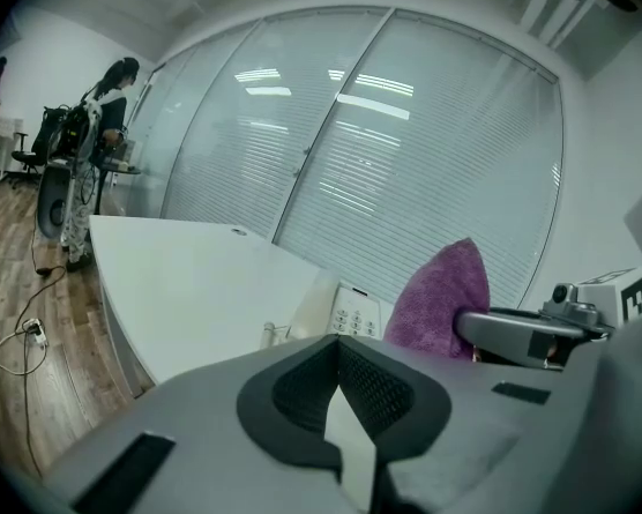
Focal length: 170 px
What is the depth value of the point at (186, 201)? Approx. 970 millimetres
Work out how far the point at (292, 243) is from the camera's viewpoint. Approx. 757 millimetres
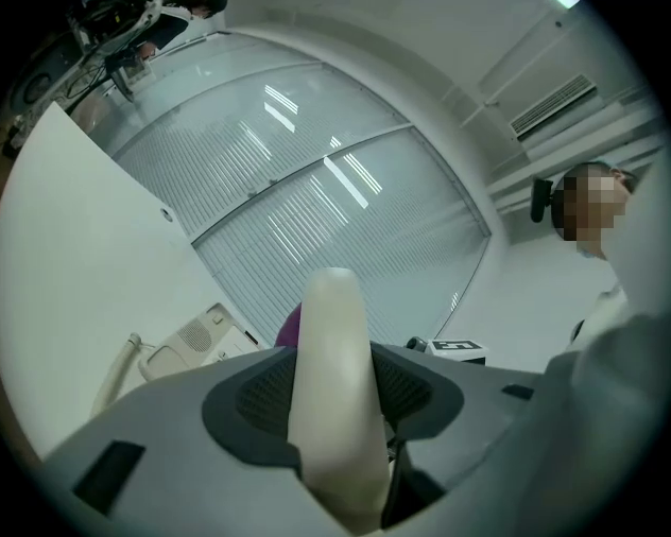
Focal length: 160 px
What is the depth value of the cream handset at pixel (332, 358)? Approx. 87 millimetres
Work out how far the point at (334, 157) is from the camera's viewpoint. Approx. 728 millimetres
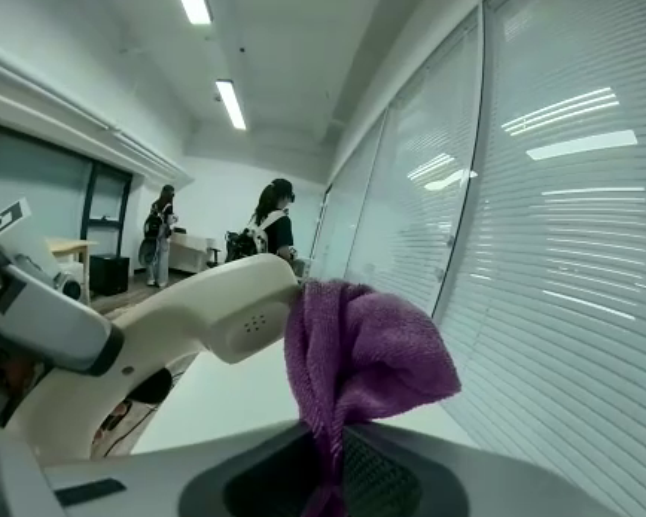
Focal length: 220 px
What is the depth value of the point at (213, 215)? Approx. 4041 millimetres
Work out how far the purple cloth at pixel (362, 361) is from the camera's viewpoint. Approx. 93 millimetres
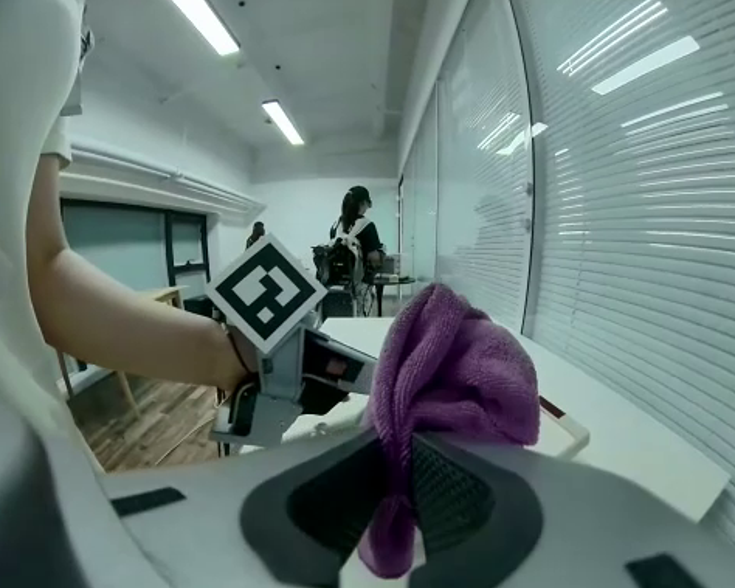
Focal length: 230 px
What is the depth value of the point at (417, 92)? Approx. 2036 millimetres
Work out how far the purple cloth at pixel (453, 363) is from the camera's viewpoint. Approx. 100 millimetres
